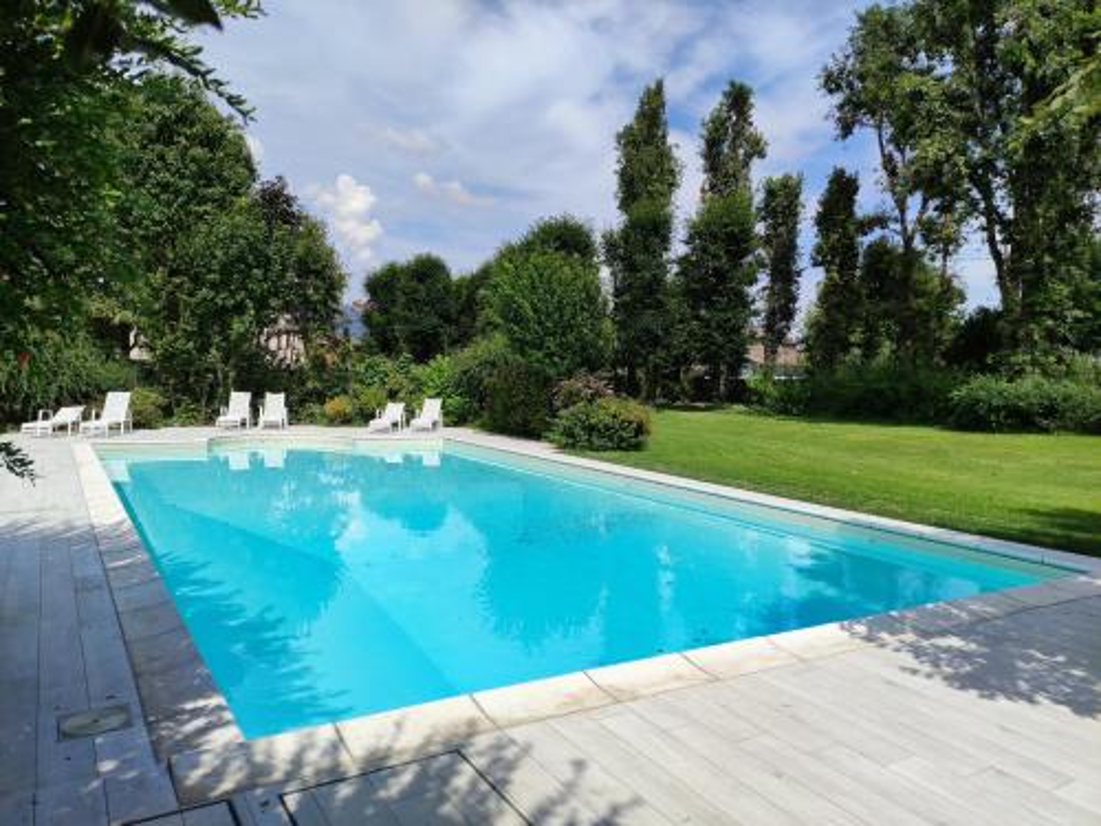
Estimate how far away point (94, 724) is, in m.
3.482
